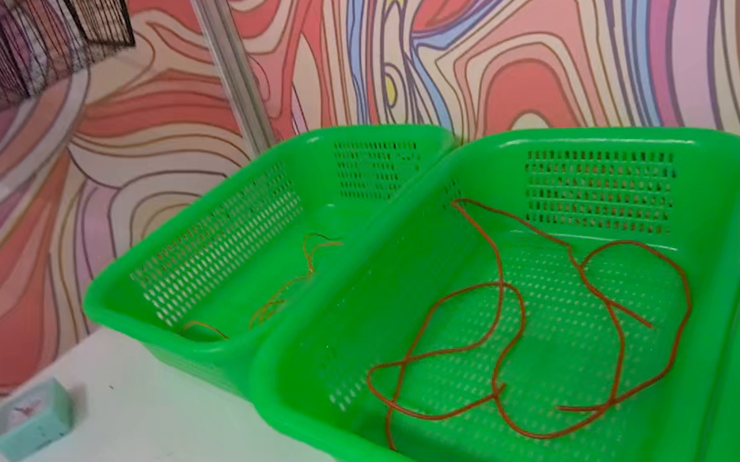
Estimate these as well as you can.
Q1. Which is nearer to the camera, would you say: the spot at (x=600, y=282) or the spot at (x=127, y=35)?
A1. The spot at (x=600, y=282).

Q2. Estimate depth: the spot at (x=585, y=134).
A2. 0.500 m.

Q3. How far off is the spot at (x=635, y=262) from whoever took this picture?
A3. 0.473 m.

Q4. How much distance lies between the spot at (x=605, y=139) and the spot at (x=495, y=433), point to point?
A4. 0.273 m.

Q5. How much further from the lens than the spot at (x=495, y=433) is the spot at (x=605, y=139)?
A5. 0.124 m.

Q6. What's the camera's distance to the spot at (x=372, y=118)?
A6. 0.719 m.

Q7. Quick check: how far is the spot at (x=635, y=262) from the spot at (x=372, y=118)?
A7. 0.376 m.

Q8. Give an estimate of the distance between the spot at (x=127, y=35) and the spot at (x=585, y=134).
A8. 0.477 m.

